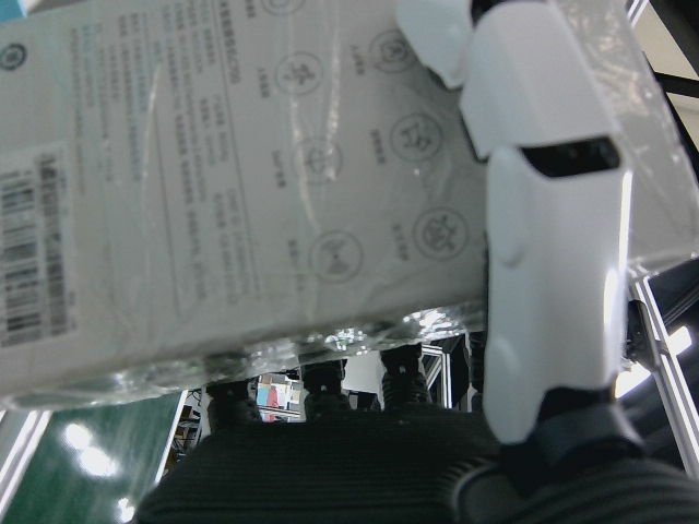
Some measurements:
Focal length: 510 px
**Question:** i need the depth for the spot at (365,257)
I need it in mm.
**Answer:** about 116 millimeters

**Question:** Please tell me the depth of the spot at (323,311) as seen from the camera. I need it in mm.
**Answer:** about 114 millimeters

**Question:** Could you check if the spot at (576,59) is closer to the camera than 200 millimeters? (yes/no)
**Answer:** yes

